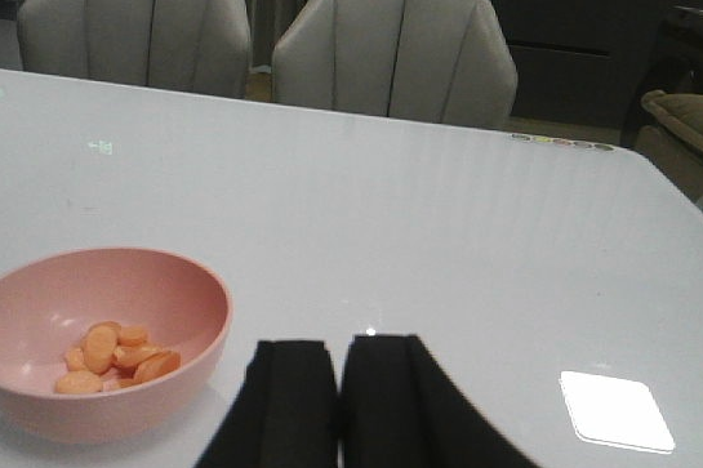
1. sideways move needed to align with the pink bowl at (16, 329)? In millimetres, please. Leave out the unit. Count left as positive.
172
2. Distance the end effector must still advance to come level with the pink bowl at (16, 329)? In millimetres, please. Leave out the unit.
204
